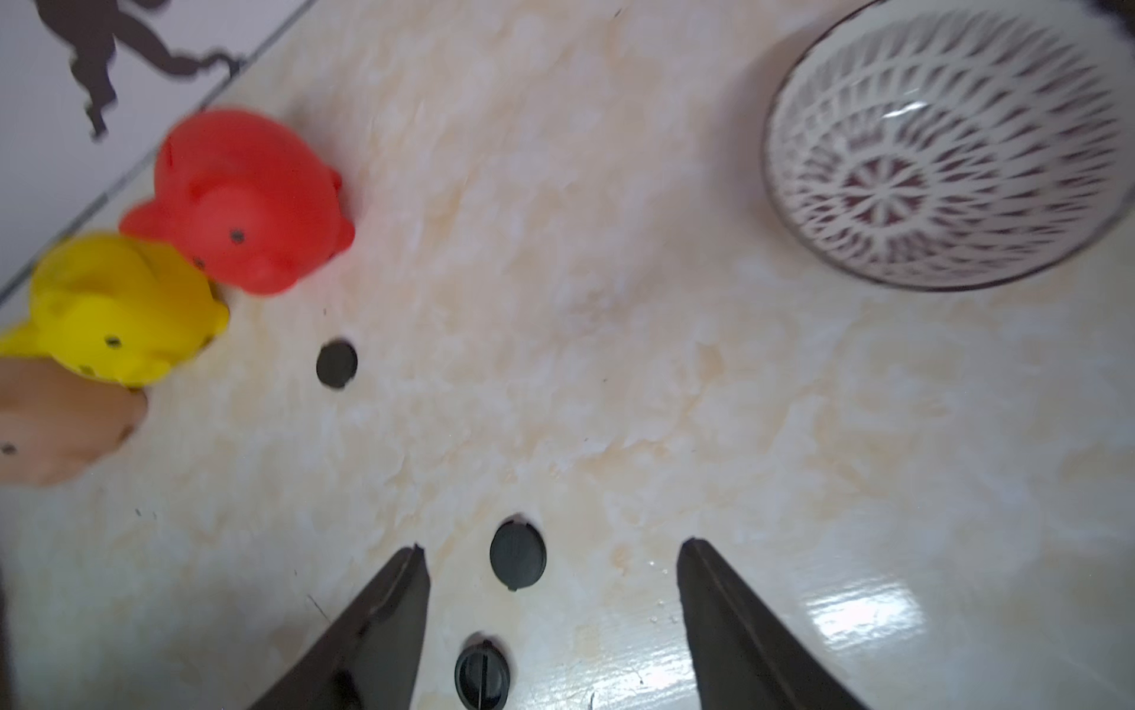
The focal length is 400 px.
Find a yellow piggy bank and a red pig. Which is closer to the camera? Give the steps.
Yellow piggy bank: pixel (127, 312), depth ≈ 29.2 cm
Red pig: pixel (246, 208), depth ≈ 24.7 cm
Compare the depths: 24.7 < 29.2
Answer: red pig
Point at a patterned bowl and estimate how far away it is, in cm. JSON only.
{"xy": [952, 136], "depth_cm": 18.1}
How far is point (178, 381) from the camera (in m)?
0.378
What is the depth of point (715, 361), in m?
0.223
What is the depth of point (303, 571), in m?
0.299
